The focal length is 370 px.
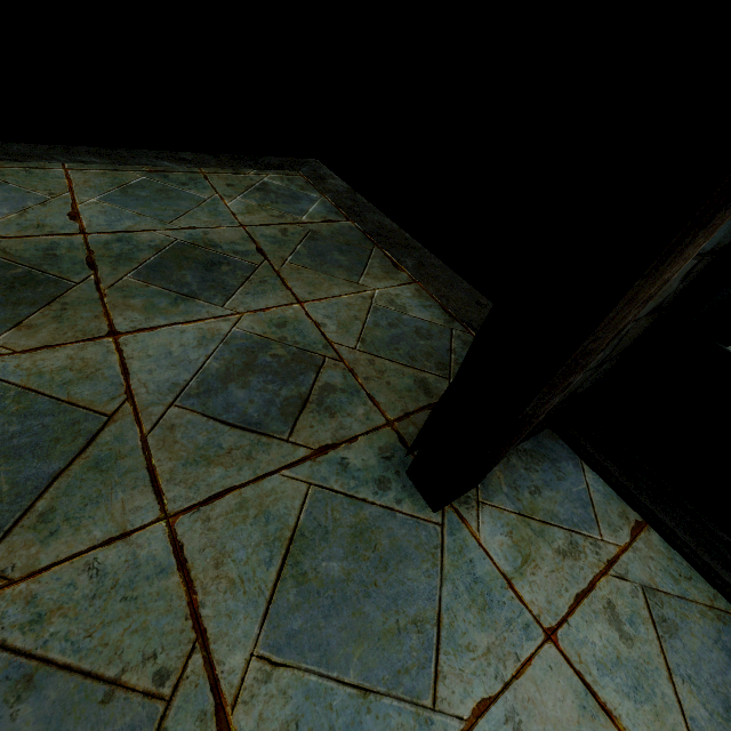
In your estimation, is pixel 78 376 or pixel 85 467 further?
pixel 78 376

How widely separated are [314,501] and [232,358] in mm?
1034

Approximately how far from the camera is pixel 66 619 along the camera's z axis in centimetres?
125

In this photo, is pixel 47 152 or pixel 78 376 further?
pixel 47 152

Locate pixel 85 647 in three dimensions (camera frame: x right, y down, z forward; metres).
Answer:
(-0.93, 0.94, 1.22)

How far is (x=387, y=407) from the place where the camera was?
7.41 ft

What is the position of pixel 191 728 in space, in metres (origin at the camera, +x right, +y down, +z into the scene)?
(-0.55, 1.14, 1.14)

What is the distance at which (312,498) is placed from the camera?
1747mm

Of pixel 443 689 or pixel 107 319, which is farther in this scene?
pixel 107 319

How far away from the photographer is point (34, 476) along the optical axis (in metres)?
1.54

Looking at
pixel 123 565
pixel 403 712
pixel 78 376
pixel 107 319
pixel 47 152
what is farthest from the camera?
pixel 47 152

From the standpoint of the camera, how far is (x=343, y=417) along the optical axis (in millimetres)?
2125

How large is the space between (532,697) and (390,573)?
0.68m

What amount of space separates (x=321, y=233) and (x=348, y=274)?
73 cm

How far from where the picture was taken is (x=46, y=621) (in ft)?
4.06

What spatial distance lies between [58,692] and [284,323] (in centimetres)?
199

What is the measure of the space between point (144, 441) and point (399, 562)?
1.32 m

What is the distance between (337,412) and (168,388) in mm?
932

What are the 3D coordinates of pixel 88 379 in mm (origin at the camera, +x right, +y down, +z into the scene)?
(-1449, 75, 1912)

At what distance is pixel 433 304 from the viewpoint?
3219 millimetres

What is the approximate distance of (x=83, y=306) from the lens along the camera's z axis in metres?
2.26

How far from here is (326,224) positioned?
12.5ft

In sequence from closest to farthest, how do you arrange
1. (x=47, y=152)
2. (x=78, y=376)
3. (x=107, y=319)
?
(x=78, y=376)
(x=107, y=319)
(x=47, y=152)
